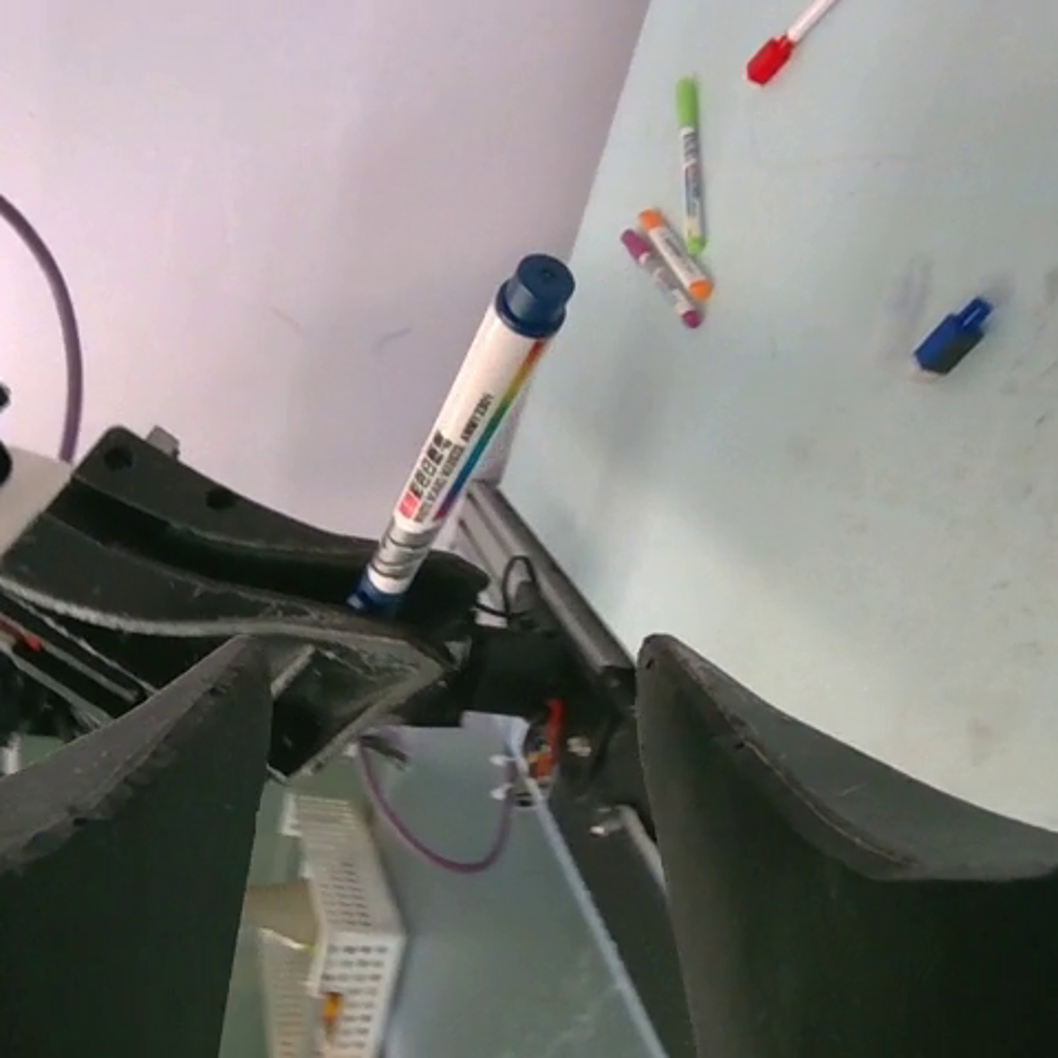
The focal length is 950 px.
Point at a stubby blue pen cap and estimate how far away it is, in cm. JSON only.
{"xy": [536, 292], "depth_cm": 13.0}
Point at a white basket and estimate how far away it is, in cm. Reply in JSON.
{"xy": [355, 959], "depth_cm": 88.8}
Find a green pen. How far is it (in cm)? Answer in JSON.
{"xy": [686, 87], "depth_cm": 65.9}
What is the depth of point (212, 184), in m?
0.798
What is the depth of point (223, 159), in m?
0.792
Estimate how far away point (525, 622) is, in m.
0.729
